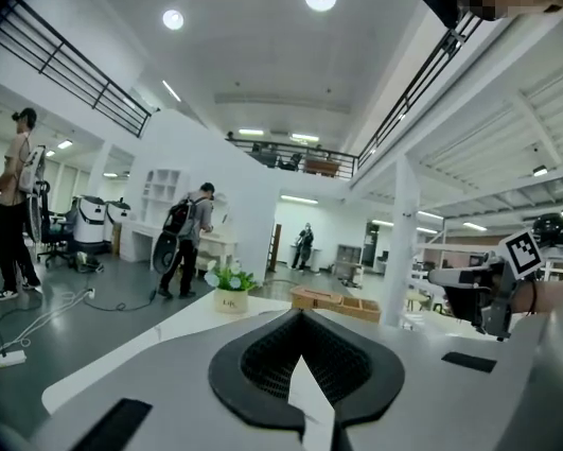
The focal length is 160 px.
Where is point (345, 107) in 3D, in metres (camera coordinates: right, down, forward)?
(2.076, -4.052, 4.524)

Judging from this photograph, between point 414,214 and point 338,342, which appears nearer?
point 338,342

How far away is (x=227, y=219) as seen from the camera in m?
2.846

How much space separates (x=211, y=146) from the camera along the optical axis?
3.009 meters

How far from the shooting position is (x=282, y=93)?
456.4 centimetres

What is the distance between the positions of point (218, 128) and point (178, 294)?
6622mm

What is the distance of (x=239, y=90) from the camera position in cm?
458.1

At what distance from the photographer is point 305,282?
359.8 centimetres

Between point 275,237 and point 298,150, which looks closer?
point 275,237

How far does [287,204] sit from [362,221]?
2.427 metres

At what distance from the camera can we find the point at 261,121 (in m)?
6.078

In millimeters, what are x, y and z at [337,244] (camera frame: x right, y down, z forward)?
(1718, 585, 4702)

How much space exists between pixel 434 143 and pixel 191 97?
21.413 ft

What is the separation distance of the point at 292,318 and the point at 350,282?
5.040m

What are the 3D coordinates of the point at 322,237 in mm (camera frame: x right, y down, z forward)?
(1257, 355, 4762)

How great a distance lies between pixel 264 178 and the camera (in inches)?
115.62

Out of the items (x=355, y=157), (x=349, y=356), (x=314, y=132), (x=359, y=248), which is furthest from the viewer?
(x=314, y=132)

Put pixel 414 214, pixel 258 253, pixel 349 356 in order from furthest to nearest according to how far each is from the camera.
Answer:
pixel 258 253, pixel 414 214, pixel 349 356

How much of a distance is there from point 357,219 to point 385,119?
9.777 feet

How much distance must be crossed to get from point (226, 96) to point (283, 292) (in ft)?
21.599

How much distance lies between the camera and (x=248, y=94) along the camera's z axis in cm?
475.3

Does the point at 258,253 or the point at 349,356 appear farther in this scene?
the point at 258,253

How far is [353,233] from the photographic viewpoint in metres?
4.726
